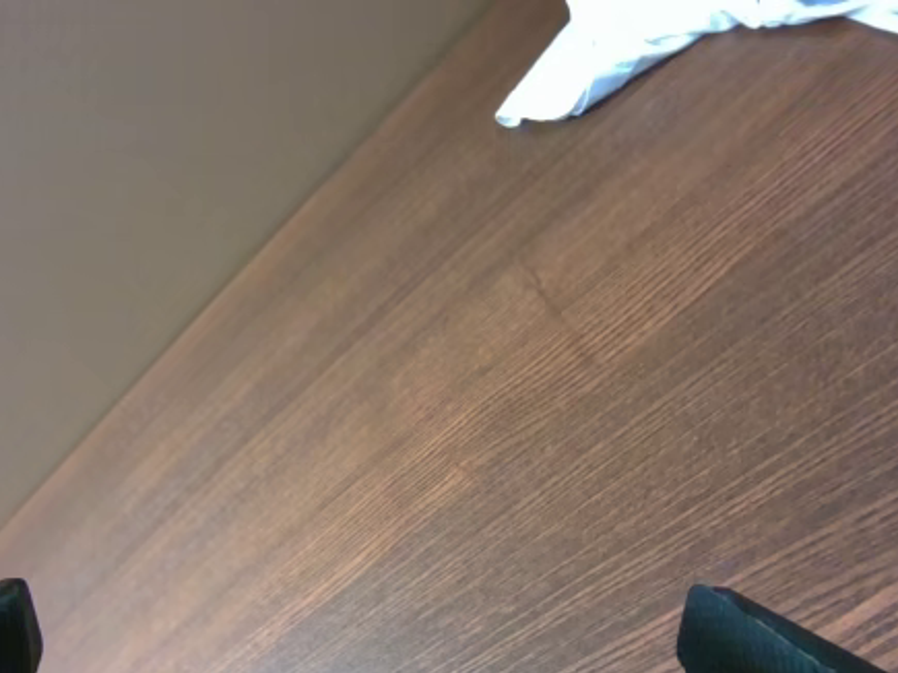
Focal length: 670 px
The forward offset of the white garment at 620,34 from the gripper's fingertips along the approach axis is 13.7 inches.
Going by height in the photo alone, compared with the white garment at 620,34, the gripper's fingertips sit lower.
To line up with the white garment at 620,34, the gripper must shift right.
